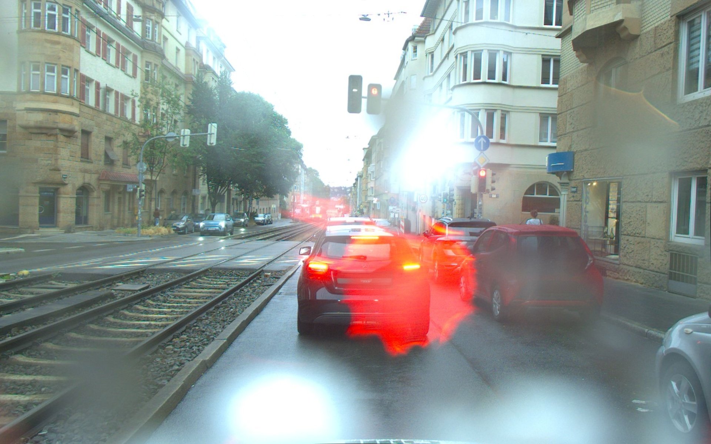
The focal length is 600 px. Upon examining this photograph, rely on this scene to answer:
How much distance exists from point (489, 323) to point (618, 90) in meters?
10.7

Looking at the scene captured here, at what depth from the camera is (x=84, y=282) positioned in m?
13.9

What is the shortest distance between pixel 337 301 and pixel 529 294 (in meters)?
3.24

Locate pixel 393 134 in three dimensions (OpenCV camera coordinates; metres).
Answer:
(3.88, -9.84, 73.07)

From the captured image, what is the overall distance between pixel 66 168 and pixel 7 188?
3.32 metres

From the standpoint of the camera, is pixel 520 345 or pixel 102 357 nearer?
pixel 102 357

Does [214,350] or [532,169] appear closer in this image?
[214,350]

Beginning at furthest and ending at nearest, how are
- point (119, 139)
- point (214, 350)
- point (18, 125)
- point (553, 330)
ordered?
point (119, 139)
point (18, 125)
point (553, 330)
point (214, 350)

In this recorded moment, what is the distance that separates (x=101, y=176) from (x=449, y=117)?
23.4 metres

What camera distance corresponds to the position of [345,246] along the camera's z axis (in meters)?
7.61

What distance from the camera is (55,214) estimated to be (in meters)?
35.2

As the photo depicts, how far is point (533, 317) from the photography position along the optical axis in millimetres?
9172

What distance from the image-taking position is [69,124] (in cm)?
3411

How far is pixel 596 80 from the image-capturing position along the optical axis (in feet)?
54.8

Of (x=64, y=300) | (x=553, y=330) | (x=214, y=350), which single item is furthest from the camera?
(x=64, y=300)

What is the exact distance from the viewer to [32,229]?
111ft

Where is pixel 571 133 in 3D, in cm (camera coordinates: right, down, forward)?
(644, -247, 1830)

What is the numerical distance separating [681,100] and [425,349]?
29.3 ft

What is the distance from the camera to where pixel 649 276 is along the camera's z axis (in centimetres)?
1351

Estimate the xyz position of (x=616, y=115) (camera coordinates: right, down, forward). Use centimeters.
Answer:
(676, -259, 1586)

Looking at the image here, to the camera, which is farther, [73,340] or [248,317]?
[248,317]

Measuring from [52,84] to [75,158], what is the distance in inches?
172

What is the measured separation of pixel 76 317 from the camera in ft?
27.4
